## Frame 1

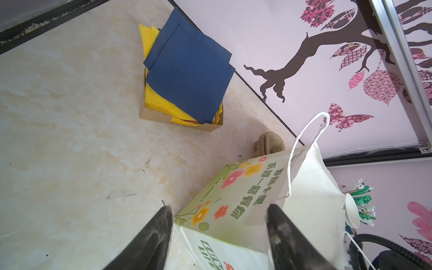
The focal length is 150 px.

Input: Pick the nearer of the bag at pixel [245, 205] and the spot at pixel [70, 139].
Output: The bag at pixel [245, 205]
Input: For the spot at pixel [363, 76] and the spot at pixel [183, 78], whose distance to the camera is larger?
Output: The spot at pixel [363, 76]
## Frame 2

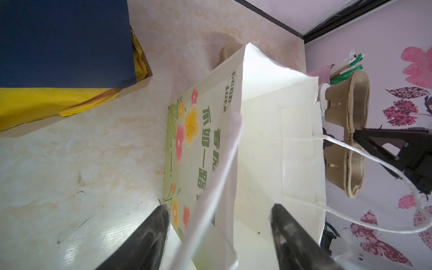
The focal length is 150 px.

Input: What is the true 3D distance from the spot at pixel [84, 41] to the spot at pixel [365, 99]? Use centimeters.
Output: About 49.9 centimetres
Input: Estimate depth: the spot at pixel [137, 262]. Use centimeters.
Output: About 6.2 centimetres
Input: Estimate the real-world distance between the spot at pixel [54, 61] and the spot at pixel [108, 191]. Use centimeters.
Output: About 20.8 centimetres
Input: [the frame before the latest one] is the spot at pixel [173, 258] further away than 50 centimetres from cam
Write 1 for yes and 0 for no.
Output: 0
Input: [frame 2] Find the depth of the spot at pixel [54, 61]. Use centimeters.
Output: About 21.2 centimetres
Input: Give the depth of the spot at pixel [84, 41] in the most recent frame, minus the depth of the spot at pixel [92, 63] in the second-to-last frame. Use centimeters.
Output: -9.9 centimetres
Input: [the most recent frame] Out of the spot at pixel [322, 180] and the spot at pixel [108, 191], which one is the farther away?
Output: The spot at pixel [108, 191]
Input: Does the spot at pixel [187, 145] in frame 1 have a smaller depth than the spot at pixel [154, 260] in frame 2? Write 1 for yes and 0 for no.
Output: 0
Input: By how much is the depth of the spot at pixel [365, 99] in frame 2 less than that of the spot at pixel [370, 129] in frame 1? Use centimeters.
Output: 38.7 centimetres
